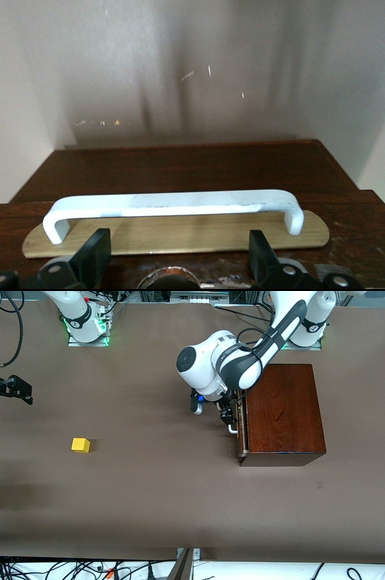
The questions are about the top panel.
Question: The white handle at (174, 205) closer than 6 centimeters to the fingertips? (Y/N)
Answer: Y

